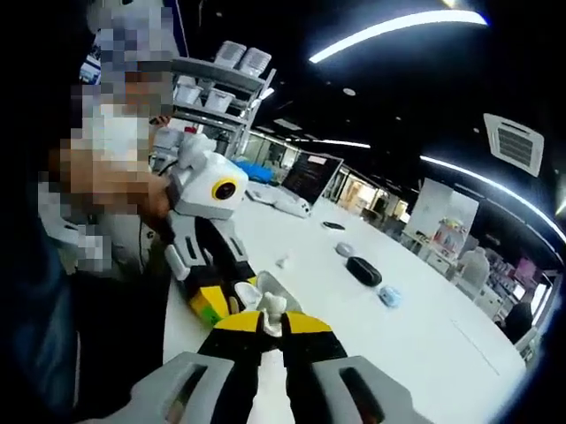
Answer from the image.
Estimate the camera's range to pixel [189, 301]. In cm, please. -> About 14.7 cm
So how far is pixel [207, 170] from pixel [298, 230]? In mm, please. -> About 367 mm
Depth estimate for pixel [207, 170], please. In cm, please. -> About 16.5 cm
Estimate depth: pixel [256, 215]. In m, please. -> About 0.492 m
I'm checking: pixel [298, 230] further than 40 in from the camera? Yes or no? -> No
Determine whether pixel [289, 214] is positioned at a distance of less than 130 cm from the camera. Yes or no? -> Yes
